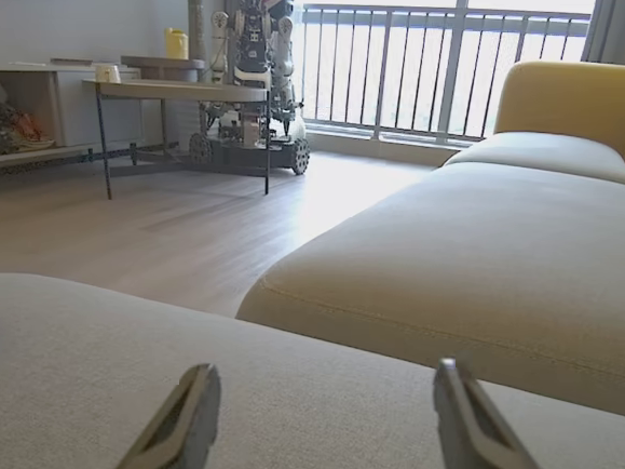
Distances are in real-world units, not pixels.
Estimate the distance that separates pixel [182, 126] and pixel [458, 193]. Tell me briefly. From pixel [182, 126] to pixel [458, 193] it is 254 centimetres.
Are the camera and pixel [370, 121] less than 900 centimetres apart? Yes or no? yes
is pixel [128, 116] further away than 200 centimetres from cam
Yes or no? yes
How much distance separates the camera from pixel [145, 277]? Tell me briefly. From the lens, pixel [145, 277] is about 154 centimetres away.
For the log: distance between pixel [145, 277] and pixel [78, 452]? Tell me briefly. Pixel [145, 277] and pixel [78, 452] sit about 134 centimetres from each other.
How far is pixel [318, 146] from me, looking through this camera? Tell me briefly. The camera sees pixel [318, 146] at a depth of 415 centimetres.
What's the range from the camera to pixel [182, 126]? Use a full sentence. Seen from the camera, pixel [182, 126] lies at a depth of 333 centimetres.
